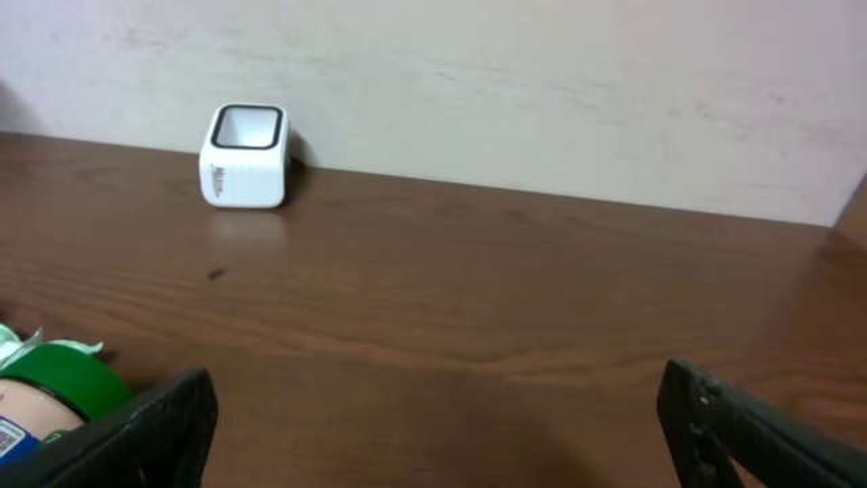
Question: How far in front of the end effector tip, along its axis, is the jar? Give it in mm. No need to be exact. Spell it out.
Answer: Eighty-four millimetres.

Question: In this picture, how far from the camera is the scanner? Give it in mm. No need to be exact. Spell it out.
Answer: Four hundred fifty-eight millimetres.

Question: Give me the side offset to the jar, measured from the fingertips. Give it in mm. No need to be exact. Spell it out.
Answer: Left one hundred seventy-eight millimetres.

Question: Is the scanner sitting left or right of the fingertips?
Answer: Left.

